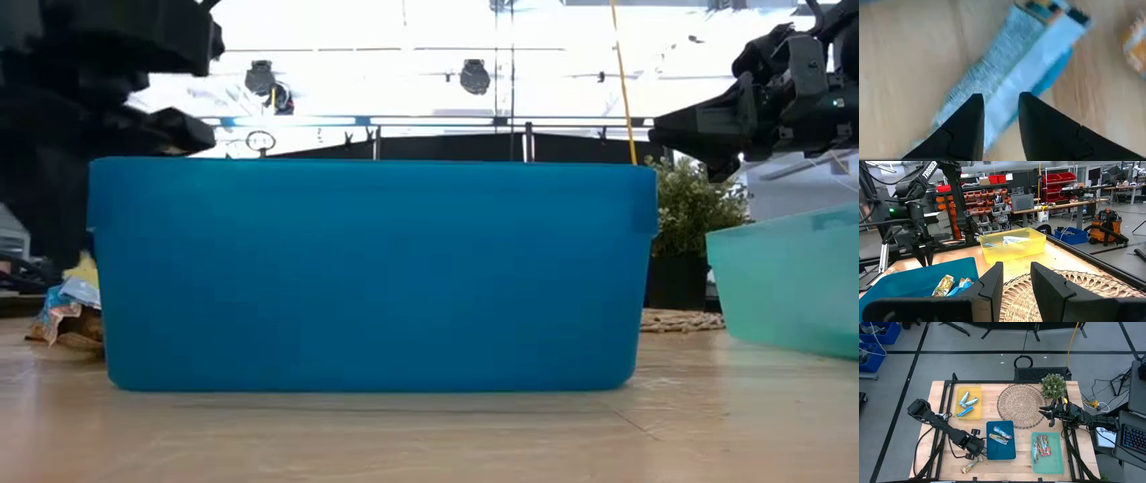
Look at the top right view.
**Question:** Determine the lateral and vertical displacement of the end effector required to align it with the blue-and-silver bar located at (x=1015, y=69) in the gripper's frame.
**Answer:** 0.3 inches right / 0.3 inches up

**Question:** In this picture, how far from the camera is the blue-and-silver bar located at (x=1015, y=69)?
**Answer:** 4.9 inches

